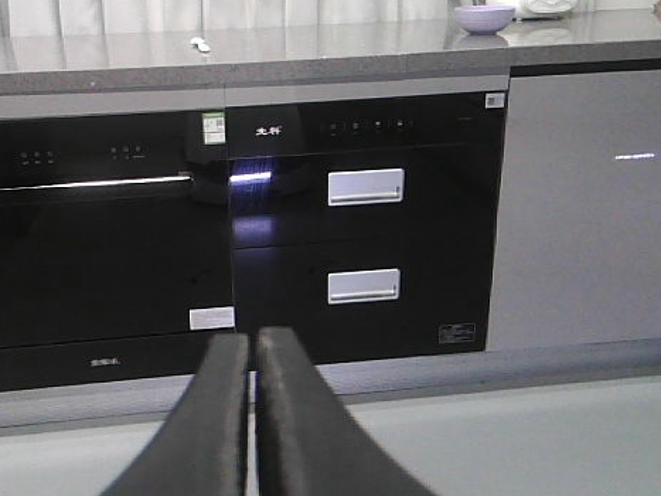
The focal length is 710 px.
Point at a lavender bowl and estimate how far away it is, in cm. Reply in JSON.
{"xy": [481, 19], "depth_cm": 158.3}
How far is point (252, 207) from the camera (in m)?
1.505
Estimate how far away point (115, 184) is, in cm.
143.8
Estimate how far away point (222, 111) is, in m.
1.425
